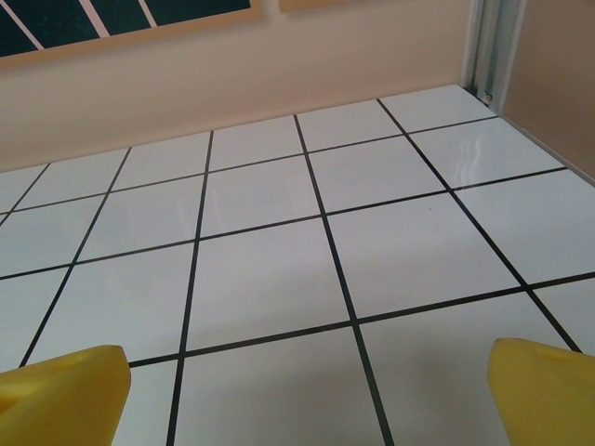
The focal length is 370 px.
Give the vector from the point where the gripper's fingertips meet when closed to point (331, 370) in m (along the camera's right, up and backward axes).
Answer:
(0.016, -0.039, -0.096)

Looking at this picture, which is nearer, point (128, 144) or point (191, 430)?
point (191, 430)

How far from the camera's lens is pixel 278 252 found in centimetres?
26.1

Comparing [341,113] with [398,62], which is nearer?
[341,113]

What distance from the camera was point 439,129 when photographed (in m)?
0.36

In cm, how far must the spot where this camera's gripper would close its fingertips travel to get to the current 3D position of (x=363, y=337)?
11.5

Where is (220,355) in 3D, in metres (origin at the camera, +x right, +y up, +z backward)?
(-0.043, -0.072, -0.204)

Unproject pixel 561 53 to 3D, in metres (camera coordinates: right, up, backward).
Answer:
(0.256, 0.168, -0.352)

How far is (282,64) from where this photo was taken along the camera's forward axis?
44.0 centimetres

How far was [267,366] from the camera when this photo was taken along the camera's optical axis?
195 mm

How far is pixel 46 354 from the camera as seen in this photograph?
222mm

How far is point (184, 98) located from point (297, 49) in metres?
0.15

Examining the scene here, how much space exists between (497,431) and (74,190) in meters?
0.41

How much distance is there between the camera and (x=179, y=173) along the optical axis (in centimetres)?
37.0

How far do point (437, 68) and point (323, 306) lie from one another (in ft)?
1.27

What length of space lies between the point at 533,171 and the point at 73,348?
0.35m

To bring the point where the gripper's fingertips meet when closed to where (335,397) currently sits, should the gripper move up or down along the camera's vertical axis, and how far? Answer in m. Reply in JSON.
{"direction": "down", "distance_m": 0.048}

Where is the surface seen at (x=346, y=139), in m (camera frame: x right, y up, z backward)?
(0.050, 0.088, -0.371)

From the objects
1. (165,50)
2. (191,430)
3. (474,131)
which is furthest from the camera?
(165,50)

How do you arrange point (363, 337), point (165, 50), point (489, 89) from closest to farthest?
1. point (363, 337)
2. point (165, 50)
3. point (489, 89)

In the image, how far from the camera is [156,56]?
1.371 feet

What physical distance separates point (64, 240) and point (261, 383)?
0.23 metres

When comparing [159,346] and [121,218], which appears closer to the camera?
[159,346]

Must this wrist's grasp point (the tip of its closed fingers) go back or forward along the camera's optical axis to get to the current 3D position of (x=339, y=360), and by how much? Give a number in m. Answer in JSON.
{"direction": "forward", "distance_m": 0.099}

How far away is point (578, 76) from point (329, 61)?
254 millimetres

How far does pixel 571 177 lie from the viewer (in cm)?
27.5

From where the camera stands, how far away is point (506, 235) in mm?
240
